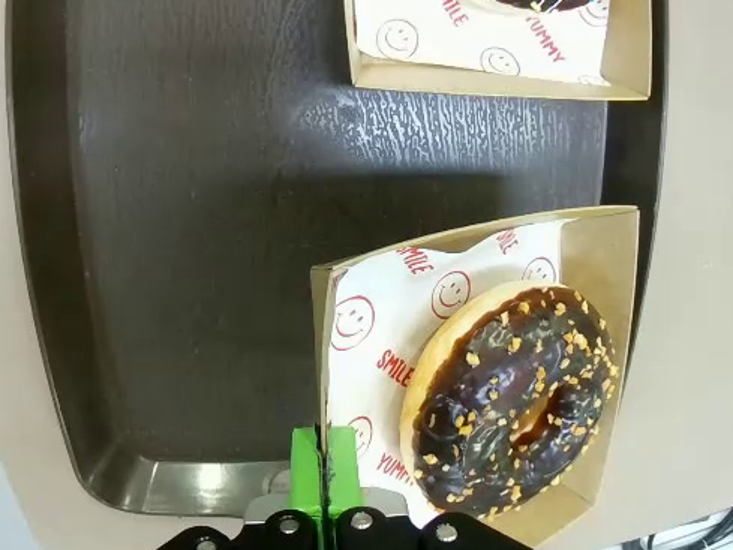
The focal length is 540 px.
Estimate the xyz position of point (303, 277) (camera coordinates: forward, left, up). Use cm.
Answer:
(24.4, 2.8, -0.1)

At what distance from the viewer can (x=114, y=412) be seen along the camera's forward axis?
0.255m

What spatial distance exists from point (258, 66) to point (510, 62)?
108 millimetres

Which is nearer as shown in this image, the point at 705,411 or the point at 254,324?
the point at 254,324

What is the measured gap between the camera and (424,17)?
0.209 m

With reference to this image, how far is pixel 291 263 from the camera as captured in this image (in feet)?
0.792

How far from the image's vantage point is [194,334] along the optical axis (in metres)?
0.247

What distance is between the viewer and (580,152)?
0.798 ft

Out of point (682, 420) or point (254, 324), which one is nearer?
point (254, 324)

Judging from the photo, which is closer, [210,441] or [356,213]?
[356,213]

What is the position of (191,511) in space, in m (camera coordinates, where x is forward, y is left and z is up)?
(0.252, 0.090, -0.122)

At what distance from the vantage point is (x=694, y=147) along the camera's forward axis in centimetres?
25.1

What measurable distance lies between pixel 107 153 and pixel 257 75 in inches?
2.93

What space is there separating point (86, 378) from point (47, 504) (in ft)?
0.356

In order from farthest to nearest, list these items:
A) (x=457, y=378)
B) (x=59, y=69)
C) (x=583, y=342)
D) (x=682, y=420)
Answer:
(x=682, y=420) > (x=59, y=69) > (x=583, y=342) > (x=457, y=378)

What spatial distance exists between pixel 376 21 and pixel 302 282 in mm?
119

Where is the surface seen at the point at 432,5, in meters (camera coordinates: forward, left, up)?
(0.208, -0.028, 0.114)

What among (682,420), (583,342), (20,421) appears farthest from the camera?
(682,420)

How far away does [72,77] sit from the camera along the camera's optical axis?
202mm

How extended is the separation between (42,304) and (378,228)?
0.511 feet

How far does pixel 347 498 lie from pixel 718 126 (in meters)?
0.277

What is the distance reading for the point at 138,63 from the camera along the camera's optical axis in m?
0.205

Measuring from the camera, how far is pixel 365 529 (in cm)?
9.3
